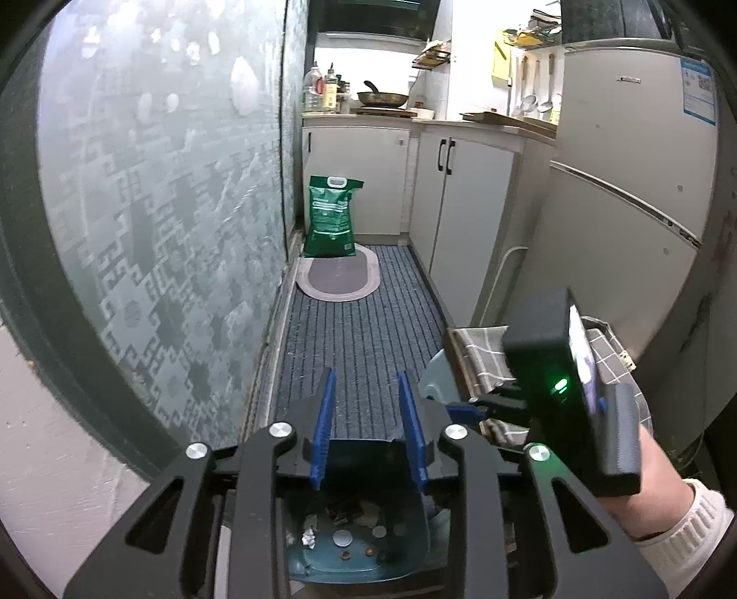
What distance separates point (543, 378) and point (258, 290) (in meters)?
0.722

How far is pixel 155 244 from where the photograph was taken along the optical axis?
255 mm

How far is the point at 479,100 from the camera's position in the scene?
109.5 centimetres

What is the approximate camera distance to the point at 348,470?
0.453 metres

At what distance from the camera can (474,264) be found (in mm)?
797

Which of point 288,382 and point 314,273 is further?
point 314,273

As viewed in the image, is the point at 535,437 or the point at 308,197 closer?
the point at 535,437

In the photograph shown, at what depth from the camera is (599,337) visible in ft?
1.106

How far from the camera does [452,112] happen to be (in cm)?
114.8

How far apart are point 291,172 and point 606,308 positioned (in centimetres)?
142.6

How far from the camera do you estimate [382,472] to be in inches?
17.86

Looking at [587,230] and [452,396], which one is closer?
[452,396]

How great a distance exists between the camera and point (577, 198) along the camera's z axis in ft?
1.372

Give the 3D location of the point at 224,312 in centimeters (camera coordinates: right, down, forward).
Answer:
(-26.3, 1.3, 48.0)

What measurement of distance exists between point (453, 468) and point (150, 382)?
319 mm

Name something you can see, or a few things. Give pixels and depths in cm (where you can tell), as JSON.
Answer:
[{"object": "oval mat", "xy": [339, 277], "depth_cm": 131.0}, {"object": "fridge", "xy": [636, 184]}, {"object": "green bag", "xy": [330, 217], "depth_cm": 136.8}, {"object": "striped grey-blue carpet", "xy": [369, 323], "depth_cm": 106.5}, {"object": "frosted patterned glass door", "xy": [161, 208]}, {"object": "small teal bin", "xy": [323, 560]}]

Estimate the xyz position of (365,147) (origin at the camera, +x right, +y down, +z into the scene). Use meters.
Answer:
(-0.003, -0.793, 1.269)

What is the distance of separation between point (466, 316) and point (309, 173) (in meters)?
1.043
